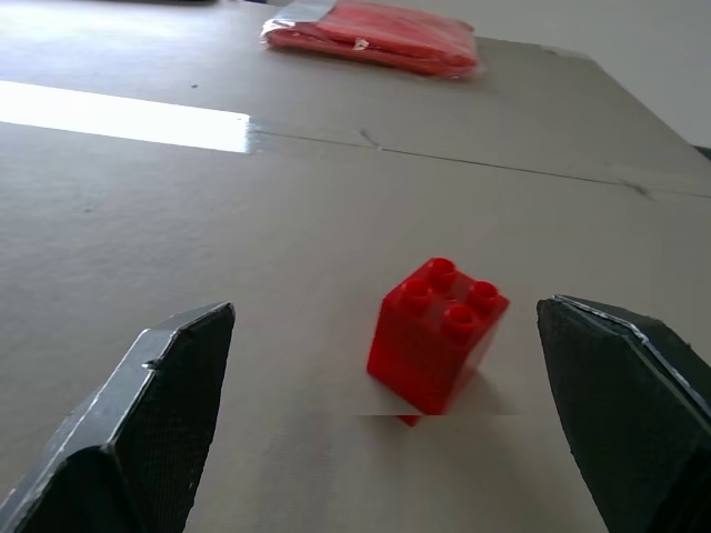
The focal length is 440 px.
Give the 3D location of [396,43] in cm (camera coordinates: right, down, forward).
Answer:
(4.7, -21.1, 41.6)

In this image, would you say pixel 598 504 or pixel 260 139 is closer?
pixel 598 504

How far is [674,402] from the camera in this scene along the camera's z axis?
60mm

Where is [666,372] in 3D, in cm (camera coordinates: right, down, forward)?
(4.6, 1.6, 6.3)

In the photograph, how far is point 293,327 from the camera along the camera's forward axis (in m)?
0.163

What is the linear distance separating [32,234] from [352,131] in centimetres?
19.6

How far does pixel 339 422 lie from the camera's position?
0.448ft

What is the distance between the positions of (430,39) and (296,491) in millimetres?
440

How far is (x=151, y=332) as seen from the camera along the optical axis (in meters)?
0.076

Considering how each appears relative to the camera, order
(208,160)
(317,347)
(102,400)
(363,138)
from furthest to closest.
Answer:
1. (363,138)
2. (208,160)
3. (317,347)
4. (102,400)

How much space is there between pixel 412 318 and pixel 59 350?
11.3cm

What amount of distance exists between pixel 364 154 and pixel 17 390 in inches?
8.34

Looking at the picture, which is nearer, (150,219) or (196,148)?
(150,219)

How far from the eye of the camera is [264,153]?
26.0cm

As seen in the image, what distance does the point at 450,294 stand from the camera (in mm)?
139

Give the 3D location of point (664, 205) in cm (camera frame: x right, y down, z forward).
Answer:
(20.8, -3.9, 28.4)

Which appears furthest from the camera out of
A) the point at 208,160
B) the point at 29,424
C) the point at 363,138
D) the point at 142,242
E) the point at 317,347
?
the point at 363,138

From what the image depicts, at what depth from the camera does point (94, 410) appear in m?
0.060

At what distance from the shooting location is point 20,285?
160 mm

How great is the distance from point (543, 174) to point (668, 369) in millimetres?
254

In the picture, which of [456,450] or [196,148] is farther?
[196,148]

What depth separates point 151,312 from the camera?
0.520 ft

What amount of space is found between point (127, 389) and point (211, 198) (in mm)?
167
